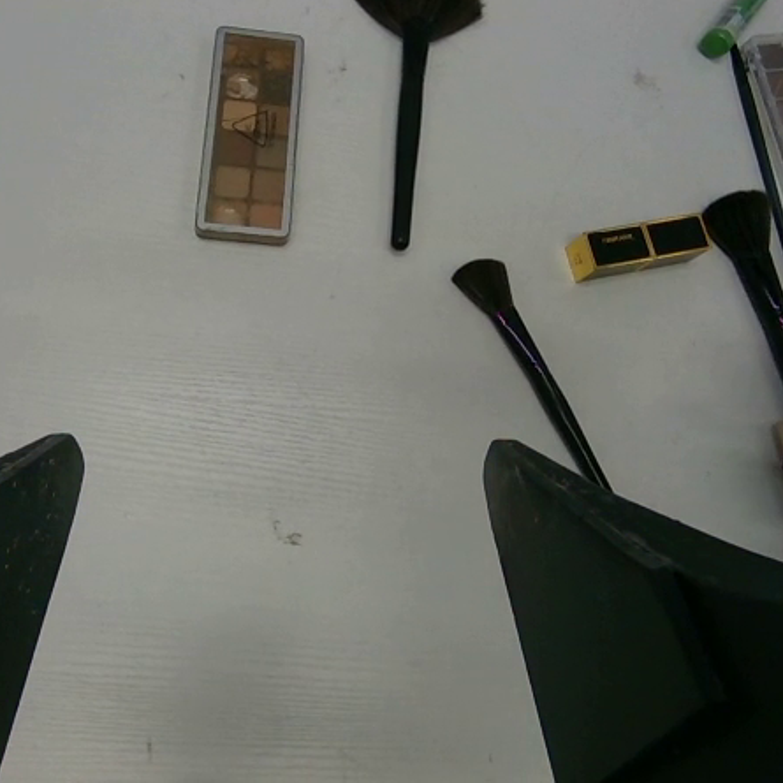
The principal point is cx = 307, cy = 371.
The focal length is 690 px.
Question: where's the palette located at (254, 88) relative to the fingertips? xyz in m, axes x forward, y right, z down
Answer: (0.242, -0.024, -0.180)

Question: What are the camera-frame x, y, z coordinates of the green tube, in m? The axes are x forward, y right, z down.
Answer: (0.420, 0.257, -0.206)

